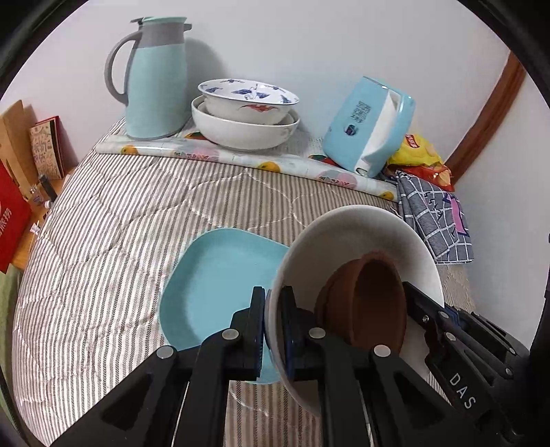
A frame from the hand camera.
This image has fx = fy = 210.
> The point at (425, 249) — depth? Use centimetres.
11.4 centimetres
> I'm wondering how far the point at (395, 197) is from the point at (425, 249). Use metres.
0.321 metres
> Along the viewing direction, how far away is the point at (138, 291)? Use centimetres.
19.3 centimetres
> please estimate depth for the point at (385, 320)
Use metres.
0.114 metres
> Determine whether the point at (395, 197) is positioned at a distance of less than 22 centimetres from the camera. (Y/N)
N
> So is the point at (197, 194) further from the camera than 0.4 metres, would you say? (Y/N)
N
